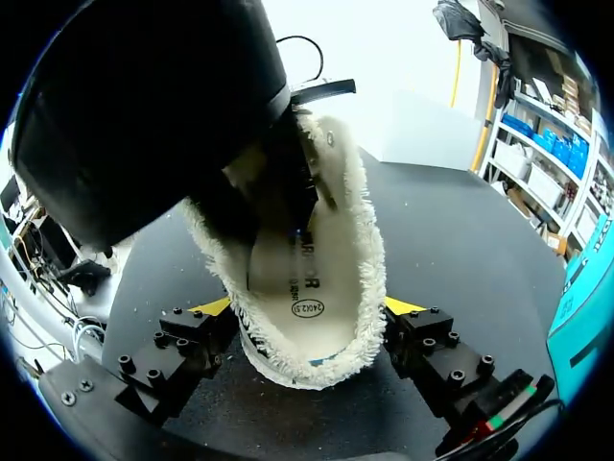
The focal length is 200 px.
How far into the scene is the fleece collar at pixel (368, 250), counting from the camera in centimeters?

9.1 cm

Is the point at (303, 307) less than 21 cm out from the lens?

yes

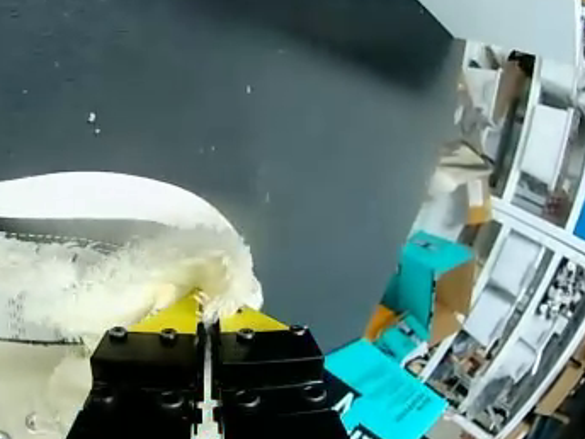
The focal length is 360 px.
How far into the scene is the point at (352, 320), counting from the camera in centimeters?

41.7 cm

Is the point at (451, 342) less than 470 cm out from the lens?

yes

